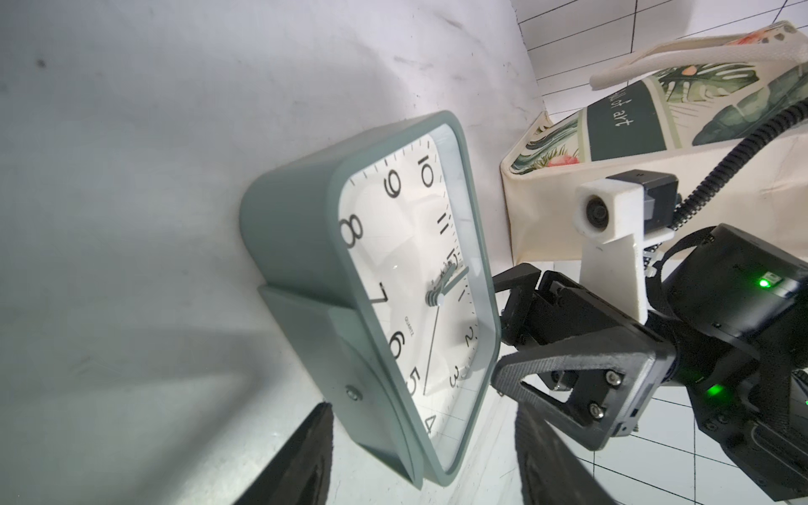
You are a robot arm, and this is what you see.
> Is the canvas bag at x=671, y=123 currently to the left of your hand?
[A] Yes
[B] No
[B] No
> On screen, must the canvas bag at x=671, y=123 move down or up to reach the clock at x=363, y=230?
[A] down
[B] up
[A] down
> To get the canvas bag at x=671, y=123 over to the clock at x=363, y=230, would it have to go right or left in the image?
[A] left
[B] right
[A] left
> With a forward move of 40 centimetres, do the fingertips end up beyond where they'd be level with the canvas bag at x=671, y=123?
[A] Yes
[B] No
[A] Yes
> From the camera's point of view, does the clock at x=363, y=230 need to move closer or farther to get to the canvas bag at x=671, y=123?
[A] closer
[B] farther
[B] farther
